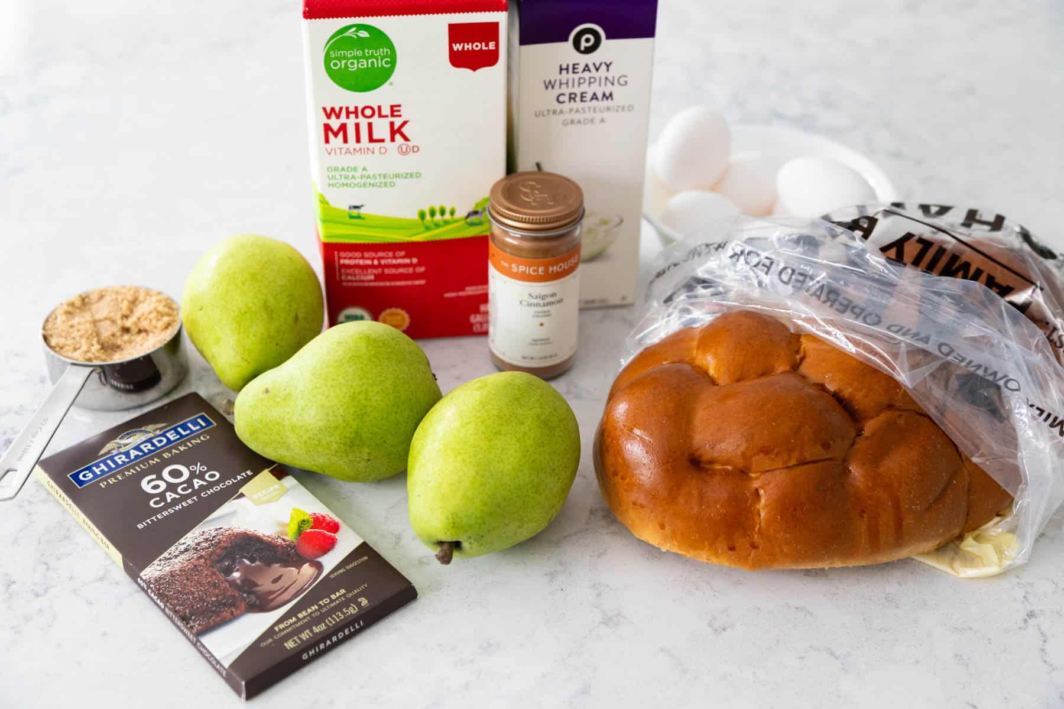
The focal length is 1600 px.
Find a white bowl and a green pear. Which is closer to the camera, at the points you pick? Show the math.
White bowl: pixel (775, 149), depth ≈ 106.1 cm
Green pear: pixel (341, 404), depth ≈ 80.4 cm
Compare the depths: 80.4 < 106.1
Answer: green pear
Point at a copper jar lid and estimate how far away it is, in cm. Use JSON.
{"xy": [537, 202], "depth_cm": 85.6}
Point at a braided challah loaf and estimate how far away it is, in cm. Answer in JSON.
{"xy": [780, 454], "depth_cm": 77.7}
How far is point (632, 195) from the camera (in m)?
0.939
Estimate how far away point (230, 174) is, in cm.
108.5
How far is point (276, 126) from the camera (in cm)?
114.3
